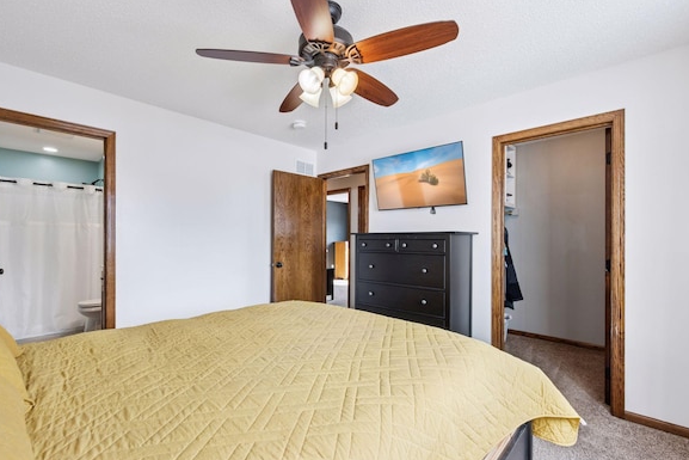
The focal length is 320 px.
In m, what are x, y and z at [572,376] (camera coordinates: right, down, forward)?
(2.02, 1.31, 2.87)

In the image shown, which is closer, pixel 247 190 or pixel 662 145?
pixel 662 145

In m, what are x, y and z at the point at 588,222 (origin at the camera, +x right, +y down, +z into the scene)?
(2.75, -0.07, 3.74)

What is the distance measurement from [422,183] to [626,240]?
5.43 feet

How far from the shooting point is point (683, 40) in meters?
2.10

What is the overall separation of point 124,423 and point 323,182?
12.5 ft

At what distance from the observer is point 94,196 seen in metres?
4.25

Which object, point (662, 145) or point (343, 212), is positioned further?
point (343, 212)

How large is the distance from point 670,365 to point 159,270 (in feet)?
13.1

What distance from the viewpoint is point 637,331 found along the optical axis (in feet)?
7.35

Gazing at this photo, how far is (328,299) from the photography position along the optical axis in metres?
6.07

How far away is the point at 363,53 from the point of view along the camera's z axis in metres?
1.66

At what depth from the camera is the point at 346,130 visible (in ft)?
12.1

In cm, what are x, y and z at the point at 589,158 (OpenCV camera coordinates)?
(275, -80, 374)

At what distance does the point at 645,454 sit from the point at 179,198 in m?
3.95

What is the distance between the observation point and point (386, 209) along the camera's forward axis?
3.68m

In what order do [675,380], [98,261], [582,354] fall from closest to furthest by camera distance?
[675,380], [582,354], [98,261]

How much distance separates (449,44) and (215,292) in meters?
3.04

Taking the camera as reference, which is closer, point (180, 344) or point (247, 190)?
point (180, 344)

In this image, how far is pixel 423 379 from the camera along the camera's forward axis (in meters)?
1.02

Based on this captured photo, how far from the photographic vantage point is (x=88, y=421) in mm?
733

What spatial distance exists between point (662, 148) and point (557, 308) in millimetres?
2291

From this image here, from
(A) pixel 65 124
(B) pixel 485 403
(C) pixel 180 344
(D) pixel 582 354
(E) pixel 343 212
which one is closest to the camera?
(B) pixel 485 403
